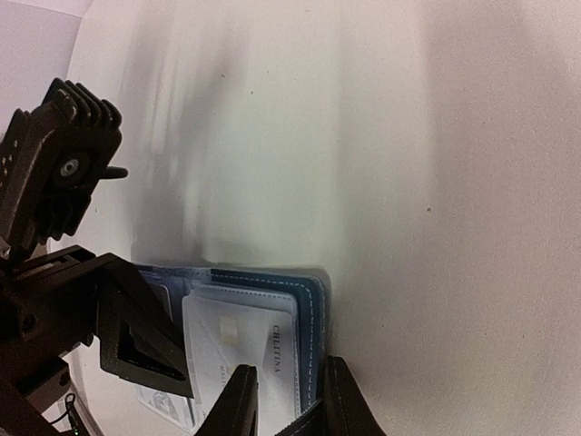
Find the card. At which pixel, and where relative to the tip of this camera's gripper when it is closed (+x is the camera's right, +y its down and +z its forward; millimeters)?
(243, 341), offset (-14, -7, 15)

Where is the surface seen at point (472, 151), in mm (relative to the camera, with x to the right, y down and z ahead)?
(49, -17, 69)

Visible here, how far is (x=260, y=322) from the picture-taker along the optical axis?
10.4cm

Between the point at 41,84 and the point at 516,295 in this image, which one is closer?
the point at 516,295

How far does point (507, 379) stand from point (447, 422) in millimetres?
23

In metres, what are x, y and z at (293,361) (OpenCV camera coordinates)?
(0.003, 0.047, 0.096)

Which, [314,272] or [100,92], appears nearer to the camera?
[314,272]

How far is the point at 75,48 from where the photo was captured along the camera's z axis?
1.439 ft

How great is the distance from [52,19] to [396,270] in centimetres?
75.0

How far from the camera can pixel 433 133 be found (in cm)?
7.6

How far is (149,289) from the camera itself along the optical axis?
142 millimetres

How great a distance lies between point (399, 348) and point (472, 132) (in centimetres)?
6.3

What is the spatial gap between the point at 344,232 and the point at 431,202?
0.094 feet

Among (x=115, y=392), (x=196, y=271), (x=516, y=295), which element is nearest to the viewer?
(x=516, y=295)

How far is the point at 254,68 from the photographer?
0.12 meters

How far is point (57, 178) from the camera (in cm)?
8.3

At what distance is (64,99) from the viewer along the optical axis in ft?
0.23

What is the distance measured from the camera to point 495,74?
63mm
